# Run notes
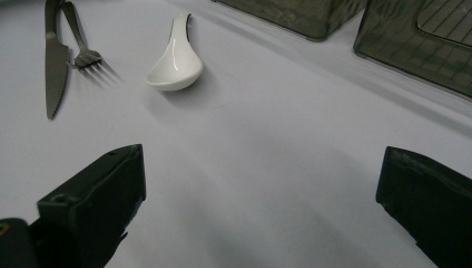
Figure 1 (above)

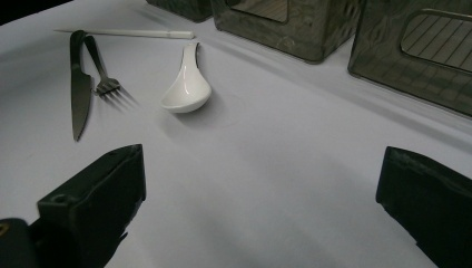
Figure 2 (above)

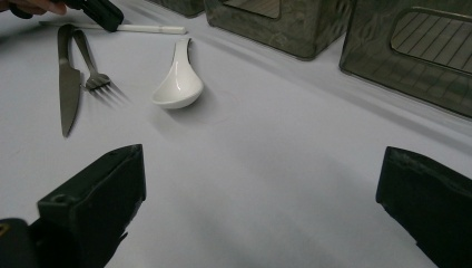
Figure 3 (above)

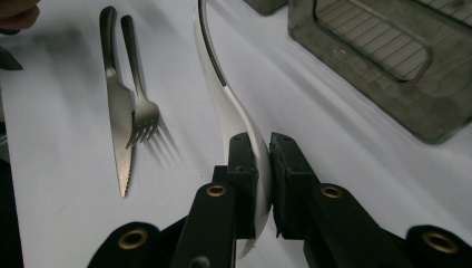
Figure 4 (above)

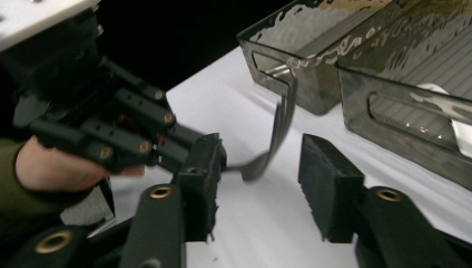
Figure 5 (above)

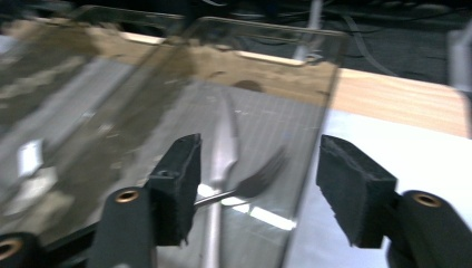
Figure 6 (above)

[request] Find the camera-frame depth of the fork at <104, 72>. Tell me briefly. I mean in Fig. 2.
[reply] The fork at <104, 72> sits about 10.4 in away.
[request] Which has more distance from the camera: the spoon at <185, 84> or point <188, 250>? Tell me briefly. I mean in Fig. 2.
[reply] The spoon at <185, 84> is further away.
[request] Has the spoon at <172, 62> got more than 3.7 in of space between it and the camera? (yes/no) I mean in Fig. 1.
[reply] Yes.
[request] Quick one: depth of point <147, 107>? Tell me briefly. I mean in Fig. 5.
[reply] Roughly 6.8 in.
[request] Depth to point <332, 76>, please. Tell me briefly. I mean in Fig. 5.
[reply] I'd say 9.9 in.
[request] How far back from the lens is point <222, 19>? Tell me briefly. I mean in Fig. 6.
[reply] I'd estimate 10.1 in.
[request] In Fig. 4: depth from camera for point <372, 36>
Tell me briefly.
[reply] Looks like 7.9 in.
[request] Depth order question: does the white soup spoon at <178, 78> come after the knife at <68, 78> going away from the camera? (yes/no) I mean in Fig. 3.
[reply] No.
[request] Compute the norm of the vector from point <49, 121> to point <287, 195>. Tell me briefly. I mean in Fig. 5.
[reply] I get 7.6 in.
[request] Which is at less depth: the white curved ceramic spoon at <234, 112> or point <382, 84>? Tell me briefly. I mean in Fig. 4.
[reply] Pretty sure it's the white curved ceramic spoon at <234, 112>.
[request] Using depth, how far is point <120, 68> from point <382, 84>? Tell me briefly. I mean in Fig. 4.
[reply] Best guess: 8.8 in.
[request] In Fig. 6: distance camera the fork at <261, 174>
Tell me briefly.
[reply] 8.8 in.
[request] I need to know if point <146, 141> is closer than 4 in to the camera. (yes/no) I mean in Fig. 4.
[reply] No.
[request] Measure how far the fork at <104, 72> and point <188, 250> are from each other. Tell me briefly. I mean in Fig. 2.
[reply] I get 8.7 in.
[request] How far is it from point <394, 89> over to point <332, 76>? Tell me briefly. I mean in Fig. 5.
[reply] Roughly 3.7 in in a straight line.
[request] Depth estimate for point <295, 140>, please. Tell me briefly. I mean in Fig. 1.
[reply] Somewhere near 5.8 in.
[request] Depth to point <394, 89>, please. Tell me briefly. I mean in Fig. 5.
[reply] Somewhere near 6.4 in.
